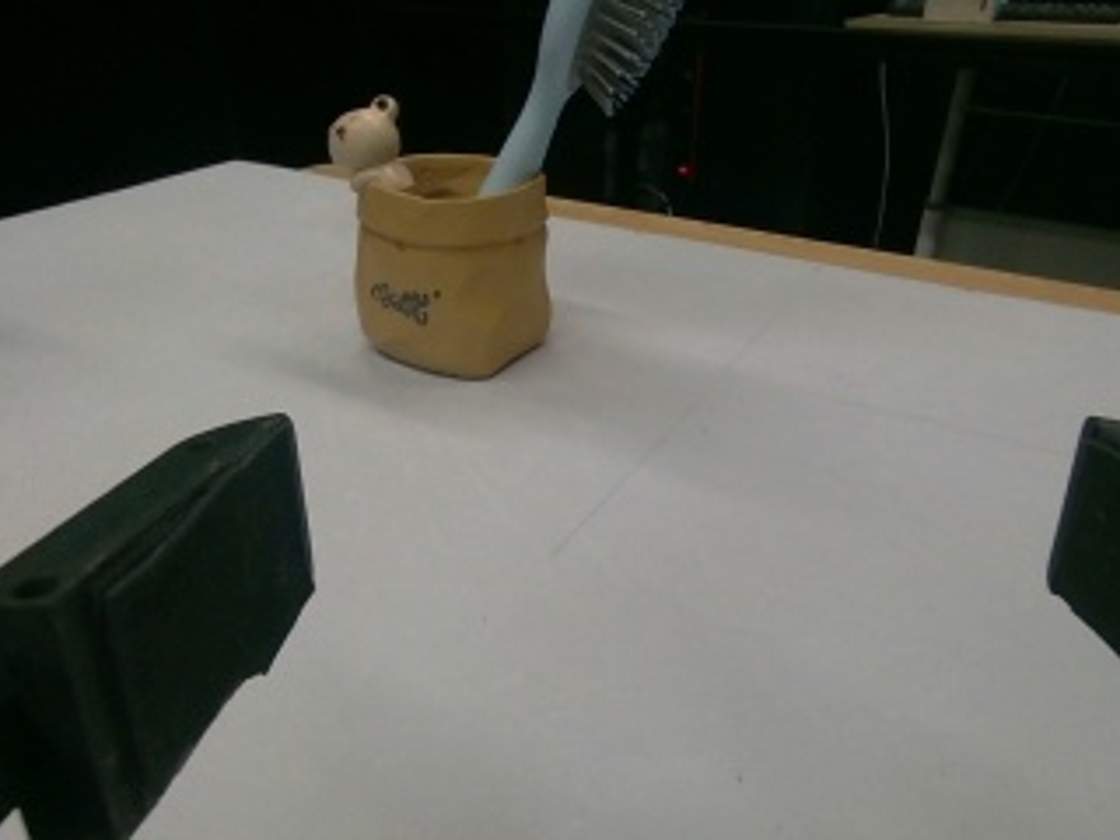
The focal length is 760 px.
Looking through the camera, the small tan sack-shaped ceramic pot at (449, 274) is about twenty-nine centimetres away.
For the small tan sack-shaped ceramic pot at (449, 274), the width is eight centimetres.
